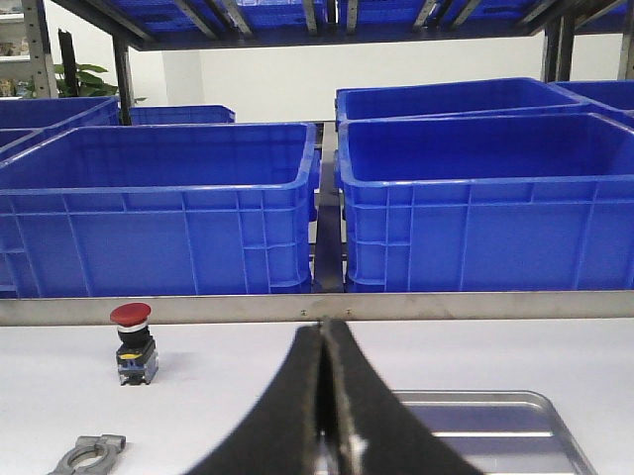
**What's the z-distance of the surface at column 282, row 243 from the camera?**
around 58.5 centimeters

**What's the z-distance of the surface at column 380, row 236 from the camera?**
around 57.5 centimeters

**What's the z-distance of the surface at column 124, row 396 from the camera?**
around 47.7 centimeters

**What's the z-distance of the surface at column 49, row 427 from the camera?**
around 43.8 centimeters

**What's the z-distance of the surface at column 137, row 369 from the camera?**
around 48.7 centimeters

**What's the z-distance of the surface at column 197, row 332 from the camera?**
around 59.5 centimeters

